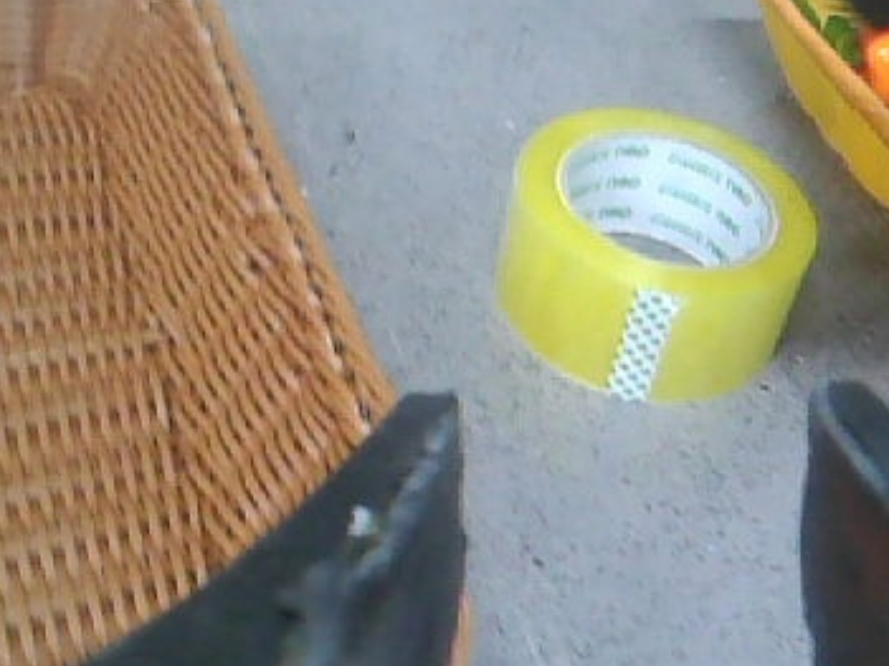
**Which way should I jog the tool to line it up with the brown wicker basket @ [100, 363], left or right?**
Left

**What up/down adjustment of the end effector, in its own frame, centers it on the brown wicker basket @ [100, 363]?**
Down: 4.0 inches

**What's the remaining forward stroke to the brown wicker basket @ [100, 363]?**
8.7 inches

